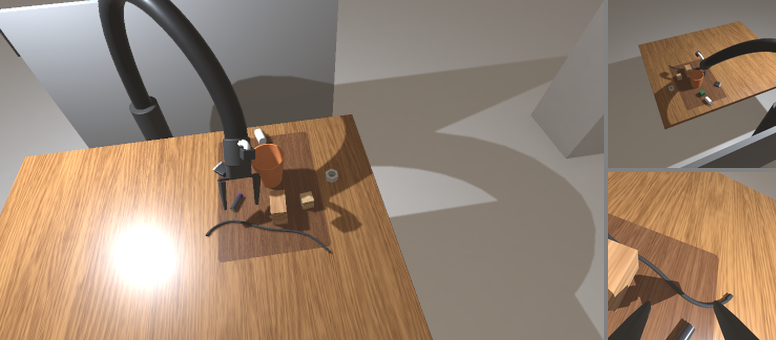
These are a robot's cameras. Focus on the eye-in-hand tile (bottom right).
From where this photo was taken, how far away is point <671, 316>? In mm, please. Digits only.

166

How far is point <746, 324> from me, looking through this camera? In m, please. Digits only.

0.204

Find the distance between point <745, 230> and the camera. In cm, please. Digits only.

33.0

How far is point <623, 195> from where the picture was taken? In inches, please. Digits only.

9.2

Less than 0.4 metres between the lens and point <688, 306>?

yes

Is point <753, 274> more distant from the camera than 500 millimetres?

no

